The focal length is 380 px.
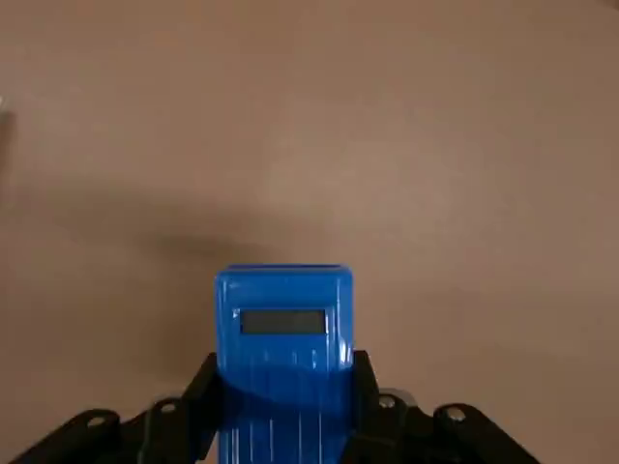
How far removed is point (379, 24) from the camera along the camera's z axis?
28.6 centimetres

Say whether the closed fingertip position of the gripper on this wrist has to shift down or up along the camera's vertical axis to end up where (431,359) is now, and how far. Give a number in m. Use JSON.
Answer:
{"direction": "down", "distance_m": 0.049}

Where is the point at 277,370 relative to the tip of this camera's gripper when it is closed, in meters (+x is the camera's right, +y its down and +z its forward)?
(-0.003, -0.006, -0.023)

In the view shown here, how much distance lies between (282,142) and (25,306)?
23.4cm

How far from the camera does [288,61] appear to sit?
284 mm

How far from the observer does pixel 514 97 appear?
0.30 meters

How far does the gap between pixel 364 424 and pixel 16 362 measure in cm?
31.0

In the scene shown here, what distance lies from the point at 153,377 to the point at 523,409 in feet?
1.01

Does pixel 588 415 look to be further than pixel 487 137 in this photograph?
Yes

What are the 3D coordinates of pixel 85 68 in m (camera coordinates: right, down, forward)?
(-0.166, -0.123, 0.274)

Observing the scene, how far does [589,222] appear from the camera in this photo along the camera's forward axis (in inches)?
12.14

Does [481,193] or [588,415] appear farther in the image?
[588,415]

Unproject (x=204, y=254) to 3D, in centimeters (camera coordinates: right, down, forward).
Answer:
(-8.2, 1.6, 29.0)

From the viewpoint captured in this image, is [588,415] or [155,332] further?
[588,415]

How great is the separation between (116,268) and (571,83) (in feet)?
1.27

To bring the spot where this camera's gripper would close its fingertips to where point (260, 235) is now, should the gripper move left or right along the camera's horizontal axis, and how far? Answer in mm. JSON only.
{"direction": "left", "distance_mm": 30}

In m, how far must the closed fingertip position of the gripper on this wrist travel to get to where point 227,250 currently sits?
0.15

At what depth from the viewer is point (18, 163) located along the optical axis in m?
0.28

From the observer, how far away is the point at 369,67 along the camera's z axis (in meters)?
0.29

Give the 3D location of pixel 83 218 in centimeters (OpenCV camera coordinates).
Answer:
(-17.2, -1.1, 28.2)

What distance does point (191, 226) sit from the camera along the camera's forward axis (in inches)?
11.33

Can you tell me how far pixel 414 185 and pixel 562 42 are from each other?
164 mm

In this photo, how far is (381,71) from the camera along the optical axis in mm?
288

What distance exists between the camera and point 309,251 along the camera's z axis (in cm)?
29.4

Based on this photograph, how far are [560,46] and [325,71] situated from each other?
7.46 inches
